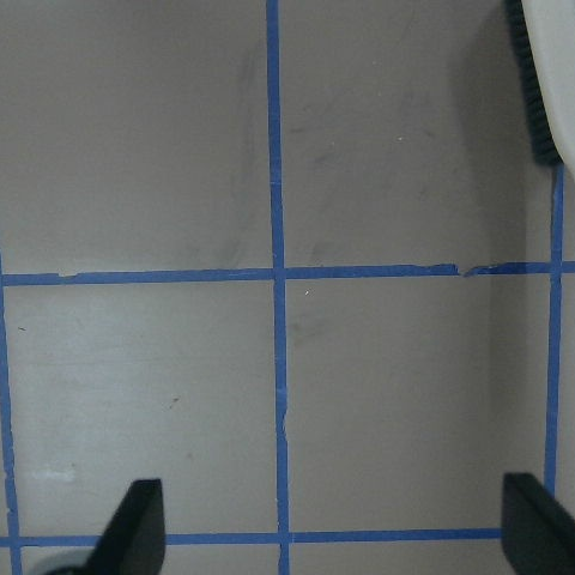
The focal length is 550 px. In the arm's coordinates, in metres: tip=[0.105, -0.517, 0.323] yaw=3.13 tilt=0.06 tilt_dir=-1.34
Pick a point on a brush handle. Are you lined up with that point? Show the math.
Brush handle: at (554, 20)
Going straight down, the gripper lands at: (309, 341)
Offset right in the image ≈ 0.181 m
Offset up in the image ≈ 0.244 m
Image right, in the arm's axes = (cos(yaw), sin(yaw)) = (cos(3.13), sin(3.13)) = (-1.000, 0.012)
Image up, in the arm's axes = (-sin(yaw), cos(yaw)) = (-0.012, -1.000)
Move = offset right × image right + offset up × image up = 0.181 × (-1.000, 0.012) + 0.244 × (-0.012, -1.000) = (-0.184, -0.242) m
Goal = tip + move = (0.105, -0.517) + (-0.184, -0.242) = (-0.079, -0.759) m
Distance to move = √((-0.184)² + (-0.242)²) = 0.304 m
Lined up (within 0.02 m)? 0.304 ≥ 0.02, so no
